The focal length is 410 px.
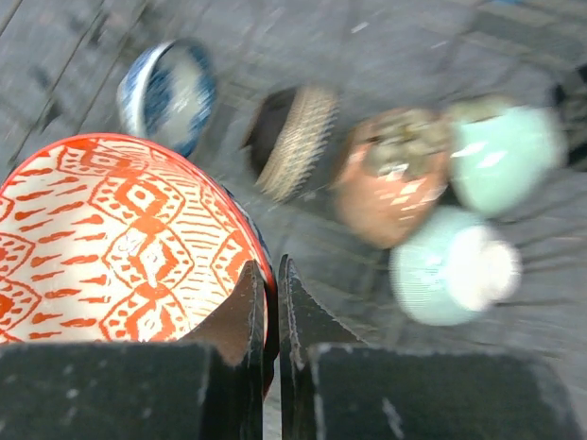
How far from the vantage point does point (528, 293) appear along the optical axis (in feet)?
1.456

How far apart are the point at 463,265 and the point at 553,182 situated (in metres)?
0.220

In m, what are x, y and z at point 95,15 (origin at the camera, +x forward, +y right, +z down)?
(0.508, -0.251, -0.260)

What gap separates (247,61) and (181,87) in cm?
10.7

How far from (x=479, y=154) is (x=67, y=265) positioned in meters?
0.309

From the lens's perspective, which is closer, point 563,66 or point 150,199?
point 150,199

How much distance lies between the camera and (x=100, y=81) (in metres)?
0.488

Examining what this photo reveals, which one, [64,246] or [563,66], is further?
[563,66]

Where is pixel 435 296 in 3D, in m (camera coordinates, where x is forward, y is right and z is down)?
(0.344, 0.118, 0.064)

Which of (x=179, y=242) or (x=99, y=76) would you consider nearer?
(x=179, y=242)

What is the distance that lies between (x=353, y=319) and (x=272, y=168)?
19.2cm

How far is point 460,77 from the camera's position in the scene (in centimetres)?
49.5

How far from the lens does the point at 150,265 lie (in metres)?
0.157

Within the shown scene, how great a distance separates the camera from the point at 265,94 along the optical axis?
1.599 ft

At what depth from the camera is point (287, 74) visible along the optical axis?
49.3 cm

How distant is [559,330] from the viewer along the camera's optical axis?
436 mm

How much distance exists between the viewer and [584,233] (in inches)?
18.05

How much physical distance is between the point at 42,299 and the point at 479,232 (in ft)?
1.012

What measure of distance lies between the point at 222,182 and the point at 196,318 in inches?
12.78

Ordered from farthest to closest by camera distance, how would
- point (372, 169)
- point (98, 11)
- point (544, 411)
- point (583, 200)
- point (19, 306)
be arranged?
1. point (98, 11)
2. point (583, 200)
3. point (372, 169)
4. point (19, 306)
5. point (544, 411)

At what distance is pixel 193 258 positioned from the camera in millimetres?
154

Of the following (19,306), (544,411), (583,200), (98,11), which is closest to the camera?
(544,411)

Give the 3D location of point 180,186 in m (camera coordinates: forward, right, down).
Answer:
(0.148, -0.042, -0.012)
